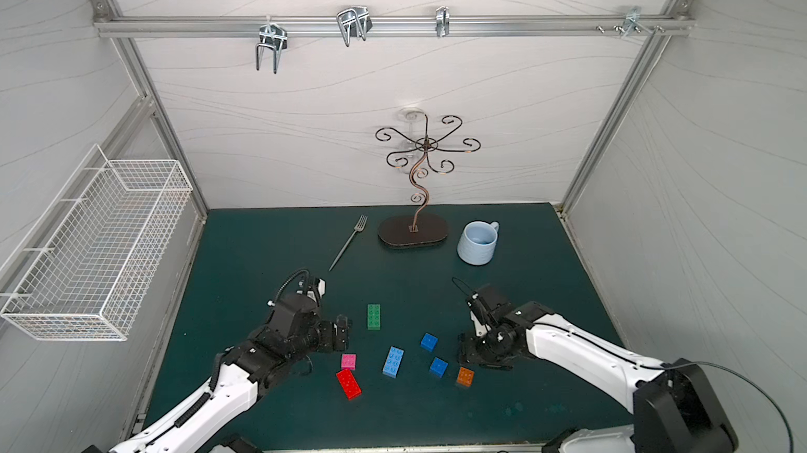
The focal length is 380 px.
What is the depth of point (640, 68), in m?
0.901
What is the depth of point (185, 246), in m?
1.179
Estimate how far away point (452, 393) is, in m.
0.867
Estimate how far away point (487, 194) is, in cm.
121.0
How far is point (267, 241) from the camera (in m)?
1.138
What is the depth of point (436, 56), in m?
0.881
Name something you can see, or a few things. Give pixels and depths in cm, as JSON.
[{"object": "blue square lego brick", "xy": [429, 341], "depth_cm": 92.6}, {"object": "white wire basket", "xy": [83, 272], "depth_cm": 68.8}, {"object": "silver metal fork", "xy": [361, 223], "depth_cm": 119.3}, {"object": "aluminium top rail", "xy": [103, 25], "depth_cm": 78.0}, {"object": "small metal hook", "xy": [442, 27], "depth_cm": 79.7}, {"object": "green long lego brick", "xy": [373, 310], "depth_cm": 98.4}]
